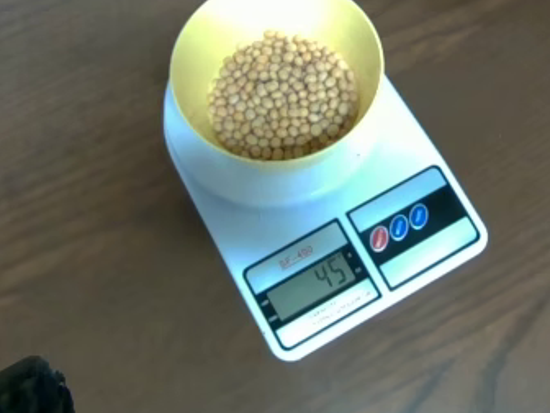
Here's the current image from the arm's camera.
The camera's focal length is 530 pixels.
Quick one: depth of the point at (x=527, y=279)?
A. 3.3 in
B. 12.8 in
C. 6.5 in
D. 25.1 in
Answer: B.
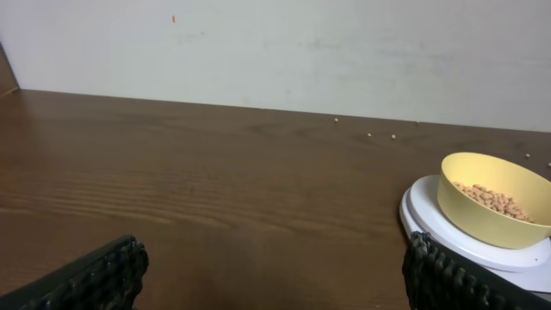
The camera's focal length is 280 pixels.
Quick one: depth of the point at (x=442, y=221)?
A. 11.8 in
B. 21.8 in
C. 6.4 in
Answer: A.
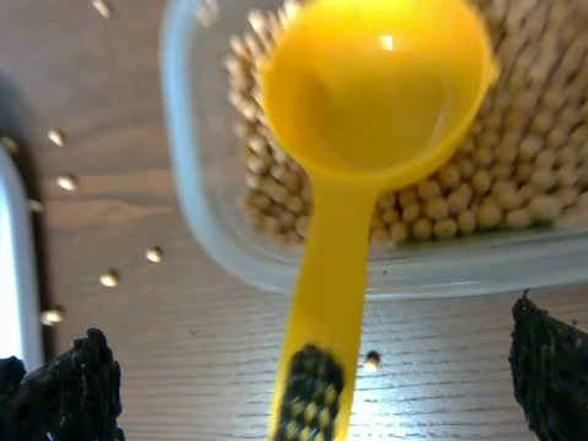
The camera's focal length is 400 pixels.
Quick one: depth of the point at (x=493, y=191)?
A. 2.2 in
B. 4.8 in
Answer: B.
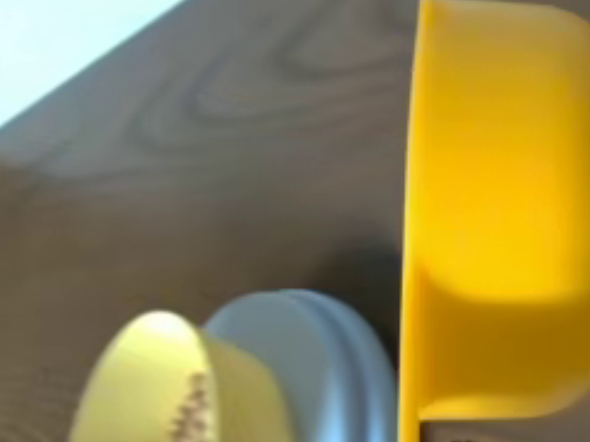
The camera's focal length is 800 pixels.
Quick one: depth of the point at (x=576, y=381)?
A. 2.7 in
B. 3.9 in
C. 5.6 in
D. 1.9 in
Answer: B.
